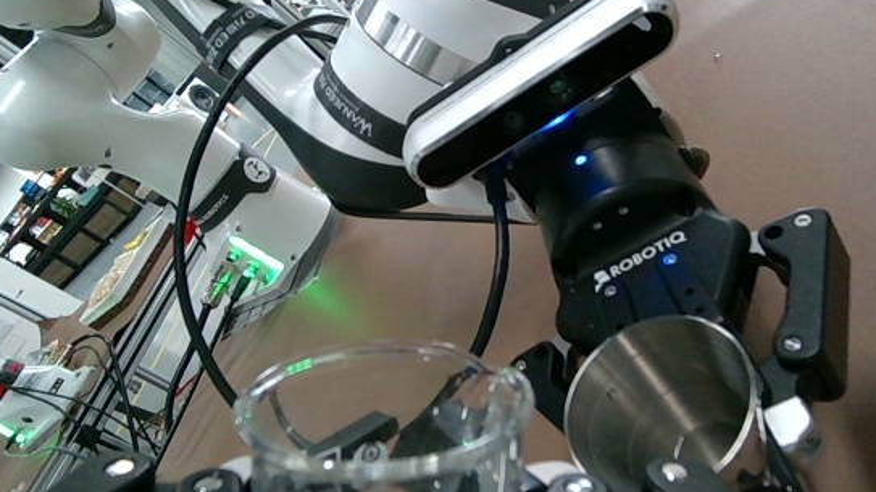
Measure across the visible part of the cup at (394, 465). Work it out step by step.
Real size ≈ 4.5 cm
Endpoints: (252, 465), (521, 465)
Apparent size = 521 - 252 = 269 px
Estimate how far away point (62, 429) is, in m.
1.268
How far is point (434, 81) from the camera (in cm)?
26.9
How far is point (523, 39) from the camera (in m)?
0.212
